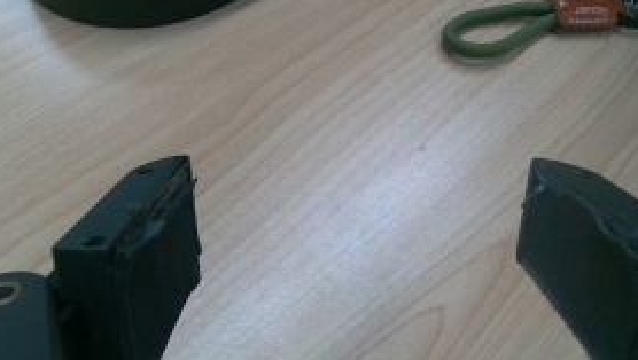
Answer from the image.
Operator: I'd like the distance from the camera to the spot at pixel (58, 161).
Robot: 213 millimetres.
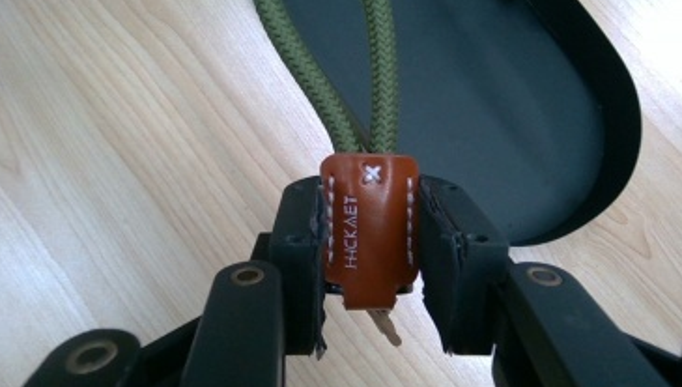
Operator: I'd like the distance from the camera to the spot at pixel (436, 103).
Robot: 261 millimetres.
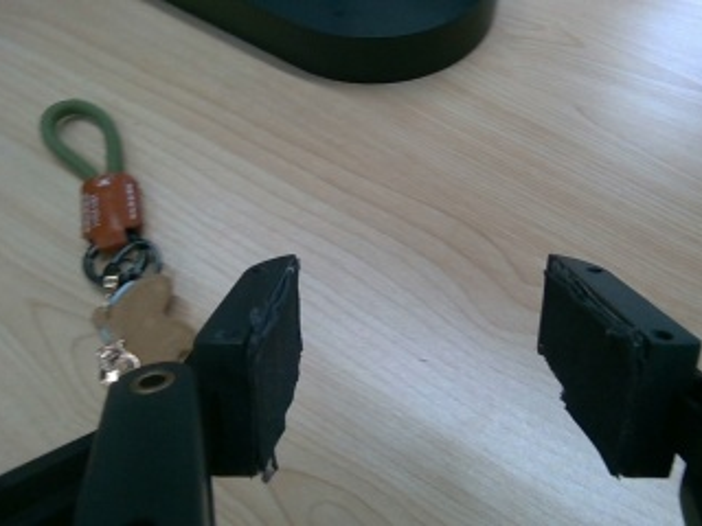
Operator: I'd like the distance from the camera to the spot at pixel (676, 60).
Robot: 258 millimetres.
